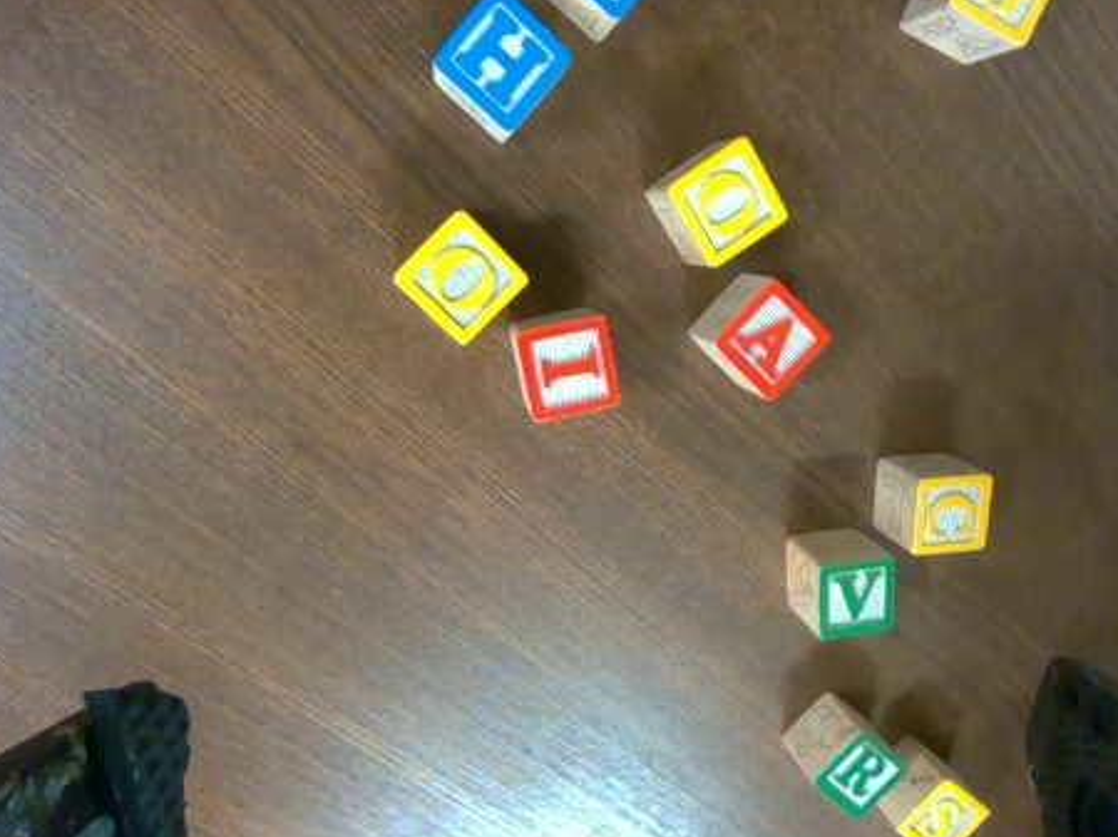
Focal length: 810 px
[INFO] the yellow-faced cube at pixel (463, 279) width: 1.2 inches.
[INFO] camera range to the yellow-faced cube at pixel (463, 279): 9.8 inches.
